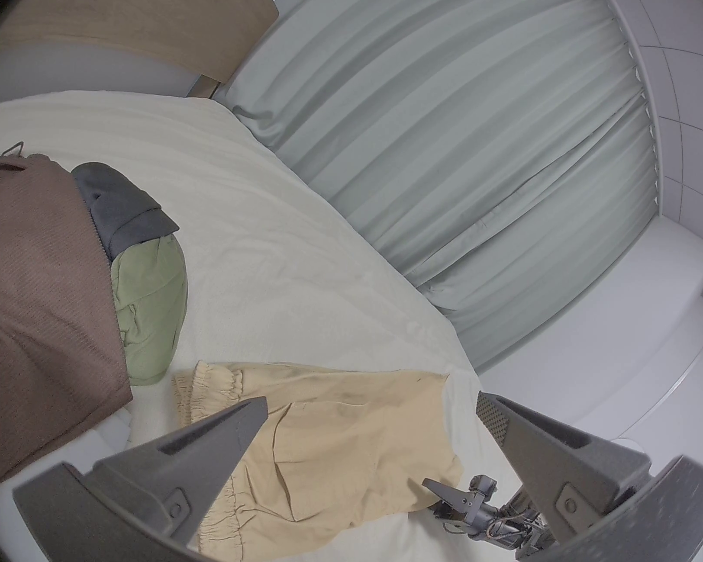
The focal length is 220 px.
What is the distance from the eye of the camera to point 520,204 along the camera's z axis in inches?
40.60

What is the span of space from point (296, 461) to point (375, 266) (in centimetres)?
84.7

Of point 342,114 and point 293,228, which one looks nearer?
point 293,228

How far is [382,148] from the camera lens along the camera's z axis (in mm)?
954

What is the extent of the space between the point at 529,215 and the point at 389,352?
4.151ft

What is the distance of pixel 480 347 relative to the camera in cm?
173.1

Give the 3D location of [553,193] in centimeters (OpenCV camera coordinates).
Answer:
(120.9, -54.9, 100.1)

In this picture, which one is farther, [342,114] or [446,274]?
[446,274]

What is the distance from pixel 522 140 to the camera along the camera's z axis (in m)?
0.884

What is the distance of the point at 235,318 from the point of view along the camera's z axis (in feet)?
0.883

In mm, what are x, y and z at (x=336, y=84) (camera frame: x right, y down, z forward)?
(-80, -844, 782)

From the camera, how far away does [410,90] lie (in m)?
0.782

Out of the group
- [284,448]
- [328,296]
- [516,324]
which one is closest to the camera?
[284,448]

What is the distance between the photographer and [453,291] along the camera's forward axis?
54.93 inches

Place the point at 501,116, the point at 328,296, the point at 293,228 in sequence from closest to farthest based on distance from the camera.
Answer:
1. the point at 328,296
2. the point at 293,228
3. the point at 501,116

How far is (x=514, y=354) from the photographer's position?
1698 millimetres

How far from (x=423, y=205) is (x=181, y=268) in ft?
3.667

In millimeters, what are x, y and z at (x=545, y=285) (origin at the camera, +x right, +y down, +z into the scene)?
(1501, 24, 1382)

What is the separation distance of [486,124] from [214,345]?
1330 mm

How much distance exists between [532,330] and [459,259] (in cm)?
116.2

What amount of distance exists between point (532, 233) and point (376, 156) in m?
1.081

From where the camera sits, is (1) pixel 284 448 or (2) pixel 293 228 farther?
(2) pixel 293 228

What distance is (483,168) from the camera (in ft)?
3.241
